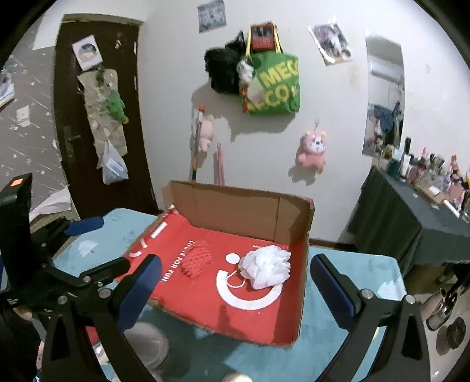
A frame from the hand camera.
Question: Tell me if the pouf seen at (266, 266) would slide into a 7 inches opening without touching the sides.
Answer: yes

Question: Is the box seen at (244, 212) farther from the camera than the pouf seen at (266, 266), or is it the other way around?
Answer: box

